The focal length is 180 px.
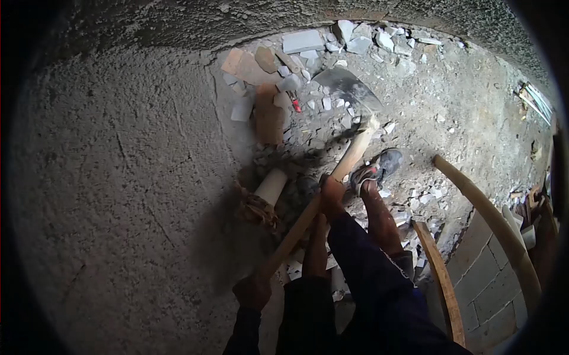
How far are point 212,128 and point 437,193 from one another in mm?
1051

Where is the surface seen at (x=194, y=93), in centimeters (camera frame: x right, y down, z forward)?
(-29.9, -26.3, 48.5)

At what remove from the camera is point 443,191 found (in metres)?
0.686

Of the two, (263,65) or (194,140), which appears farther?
(263,65)

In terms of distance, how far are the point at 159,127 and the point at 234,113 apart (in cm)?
37.1

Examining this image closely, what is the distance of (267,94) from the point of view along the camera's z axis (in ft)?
2.017

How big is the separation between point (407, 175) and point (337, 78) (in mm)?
525

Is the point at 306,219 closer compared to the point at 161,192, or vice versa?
the point at 161,192

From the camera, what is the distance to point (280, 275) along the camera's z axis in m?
1.155

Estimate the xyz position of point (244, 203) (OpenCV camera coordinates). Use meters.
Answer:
(-0.135, 0.087, 0.558)

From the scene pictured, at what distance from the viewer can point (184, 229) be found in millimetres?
412

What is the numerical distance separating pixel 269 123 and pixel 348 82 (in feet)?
1.201

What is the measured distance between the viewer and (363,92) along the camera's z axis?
49.3cm

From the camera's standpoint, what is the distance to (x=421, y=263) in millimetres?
975

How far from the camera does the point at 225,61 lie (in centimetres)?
59.0

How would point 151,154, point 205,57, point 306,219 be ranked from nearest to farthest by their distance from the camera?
point 151,154
point 306,219
point 205,57

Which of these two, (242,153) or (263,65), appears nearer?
(263,65)

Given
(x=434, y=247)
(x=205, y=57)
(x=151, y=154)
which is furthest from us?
(x=434, y=247)

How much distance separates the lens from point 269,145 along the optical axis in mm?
820

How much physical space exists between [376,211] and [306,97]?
0.462 m

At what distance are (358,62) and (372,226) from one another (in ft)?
1.904

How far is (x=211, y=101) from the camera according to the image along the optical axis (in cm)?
58.1

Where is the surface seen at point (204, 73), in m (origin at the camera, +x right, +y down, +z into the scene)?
(-0.304, -0.376, 0.538)
